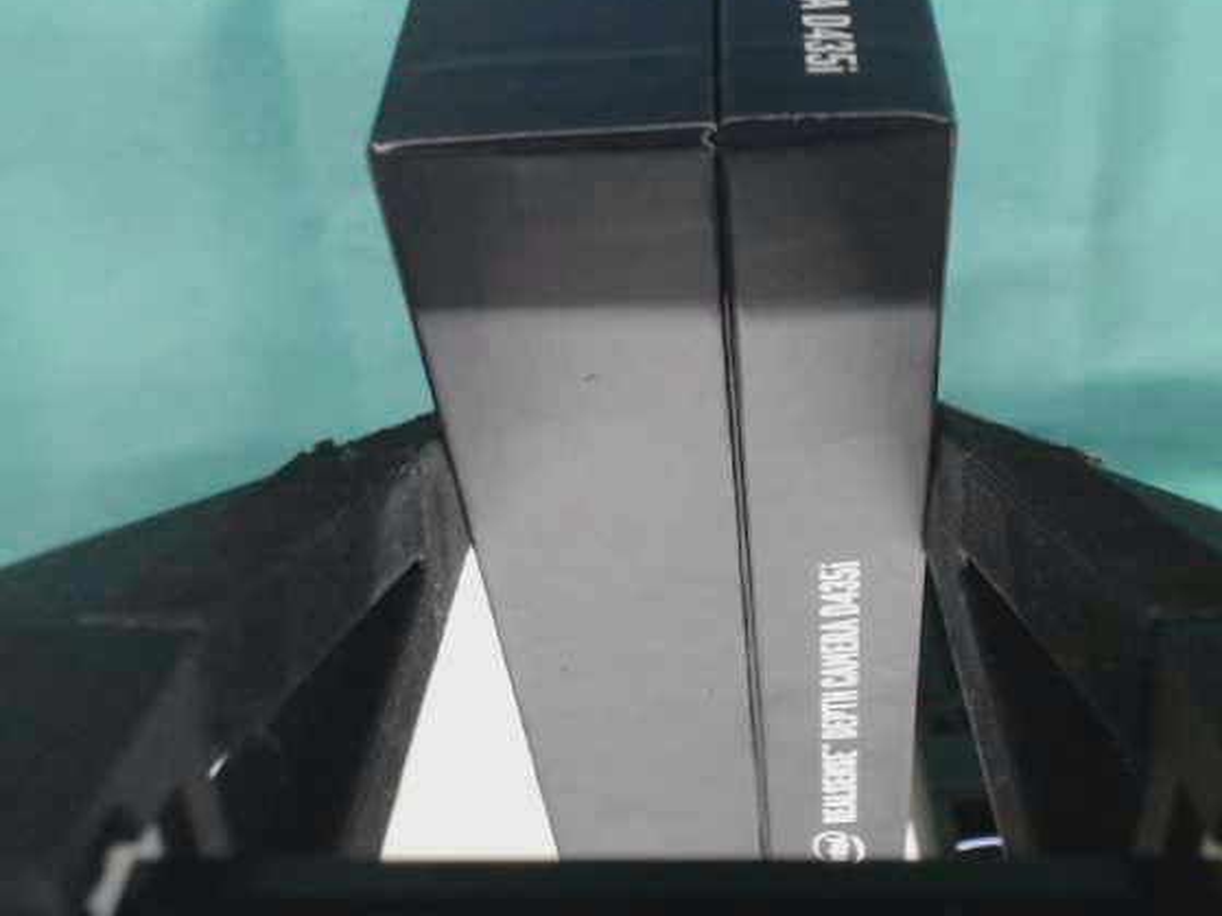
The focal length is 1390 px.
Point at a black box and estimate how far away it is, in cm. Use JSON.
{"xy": [663, 149], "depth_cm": 11.6}
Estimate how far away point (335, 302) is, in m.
0.481
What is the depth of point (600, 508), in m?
0.147
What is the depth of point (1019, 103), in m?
0.452
